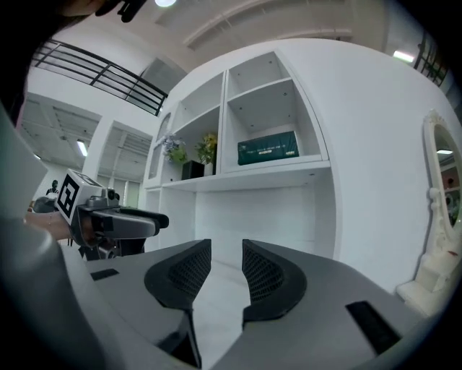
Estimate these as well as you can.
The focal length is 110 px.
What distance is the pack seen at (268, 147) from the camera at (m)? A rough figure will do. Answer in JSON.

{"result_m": 0.26}

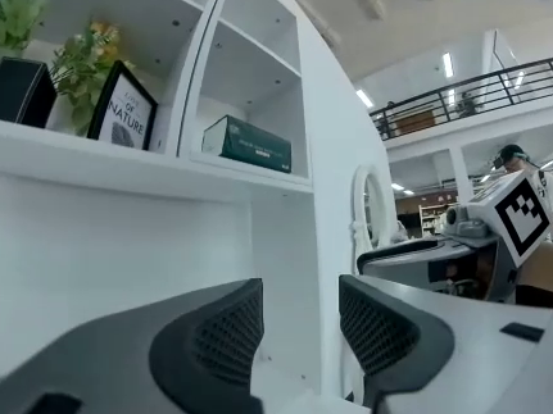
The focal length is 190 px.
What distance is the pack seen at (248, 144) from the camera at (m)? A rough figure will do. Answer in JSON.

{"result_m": 0.32}

